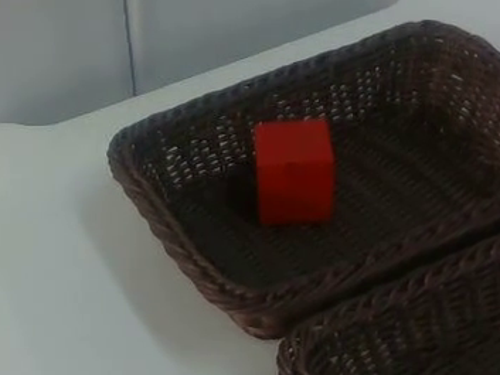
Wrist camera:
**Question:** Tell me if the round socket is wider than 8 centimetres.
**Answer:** I can't spot any round socket.

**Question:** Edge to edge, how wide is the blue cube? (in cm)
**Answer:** I don't see any blue cube in this image.

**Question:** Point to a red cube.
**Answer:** x=295, y=170

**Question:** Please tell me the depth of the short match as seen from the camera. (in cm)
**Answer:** No short match in view, so I can't say.

